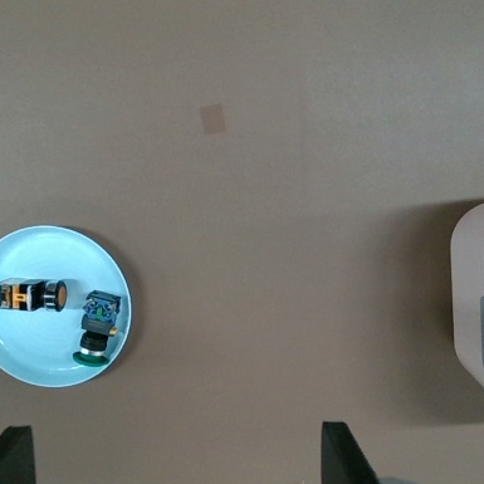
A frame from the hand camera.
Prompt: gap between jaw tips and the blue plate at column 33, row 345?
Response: 44.7 centimeters

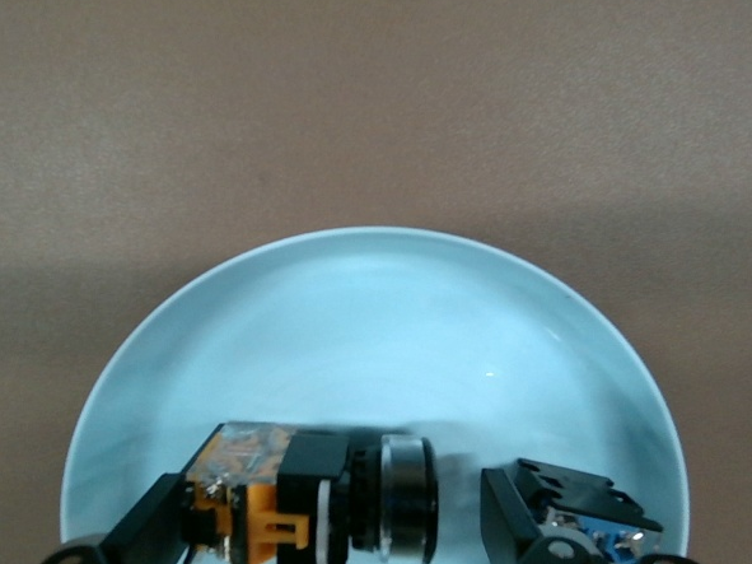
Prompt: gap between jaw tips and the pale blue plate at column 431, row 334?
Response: 6.0 centimeters

